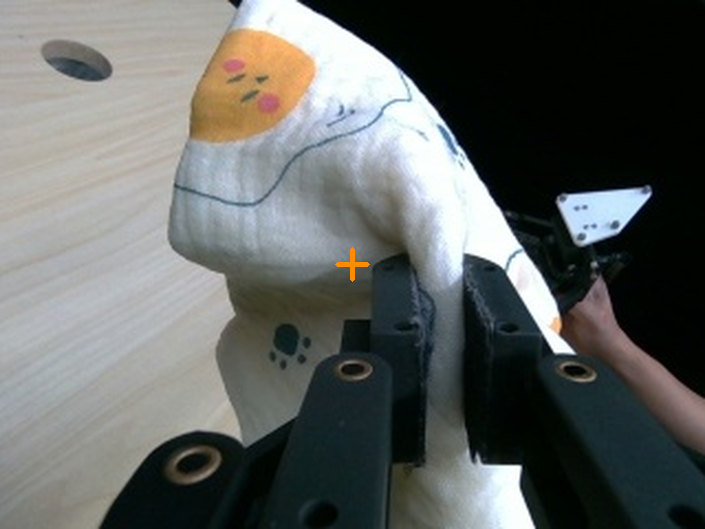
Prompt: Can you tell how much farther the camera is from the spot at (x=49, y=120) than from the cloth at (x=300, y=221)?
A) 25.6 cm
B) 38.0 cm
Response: A

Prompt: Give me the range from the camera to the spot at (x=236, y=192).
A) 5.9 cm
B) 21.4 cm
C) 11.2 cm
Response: C

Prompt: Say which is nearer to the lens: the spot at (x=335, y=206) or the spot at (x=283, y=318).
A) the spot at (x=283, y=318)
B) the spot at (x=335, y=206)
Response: B

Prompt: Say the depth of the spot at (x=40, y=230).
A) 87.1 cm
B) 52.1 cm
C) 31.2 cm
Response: C

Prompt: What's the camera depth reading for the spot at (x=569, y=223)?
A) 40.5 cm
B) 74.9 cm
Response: A

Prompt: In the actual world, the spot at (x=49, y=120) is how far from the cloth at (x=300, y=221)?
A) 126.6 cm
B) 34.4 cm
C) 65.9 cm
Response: B

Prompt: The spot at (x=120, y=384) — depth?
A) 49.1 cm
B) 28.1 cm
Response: B

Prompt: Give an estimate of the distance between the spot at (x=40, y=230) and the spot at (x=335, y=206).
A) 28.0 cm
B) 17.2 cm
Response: A

